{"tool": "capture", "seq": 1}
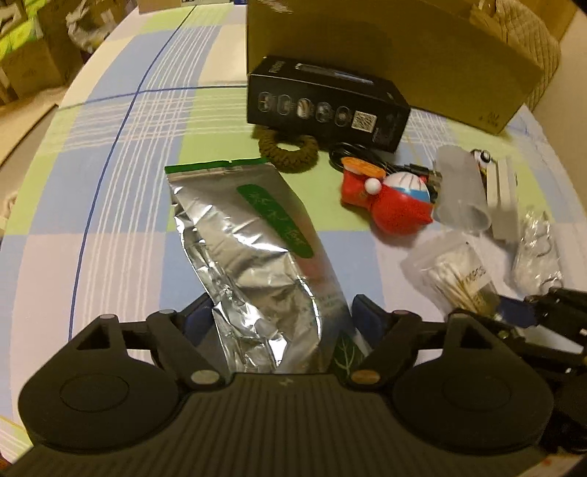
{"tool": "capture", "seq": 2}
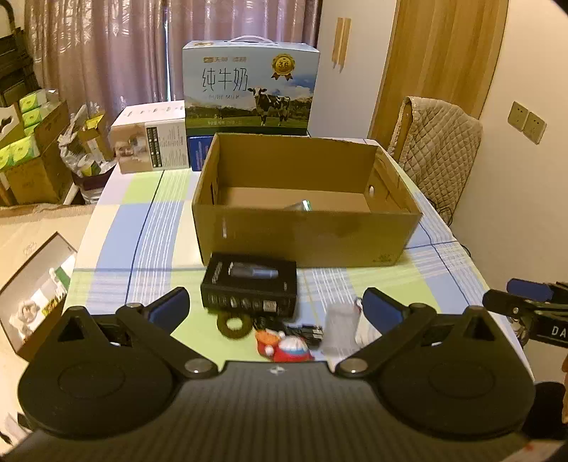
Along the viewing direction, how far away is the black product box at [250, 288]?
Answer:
33.6 cm
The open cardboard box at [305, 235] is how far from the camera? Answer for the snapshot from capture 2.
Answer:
37.3 cm
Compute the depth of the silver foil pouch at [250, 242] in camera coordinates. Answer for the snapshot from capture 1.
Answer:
13.4 cm
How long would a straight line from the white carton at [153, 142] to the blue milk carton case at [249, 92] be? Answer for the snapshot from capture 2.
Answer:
24.3 cm
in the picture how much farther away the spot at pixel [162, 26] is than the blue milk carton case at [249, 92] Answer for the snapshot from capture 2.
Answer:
53.3 cm
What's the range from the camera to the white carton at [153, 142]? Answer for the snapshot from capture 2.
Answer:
53.7 cm
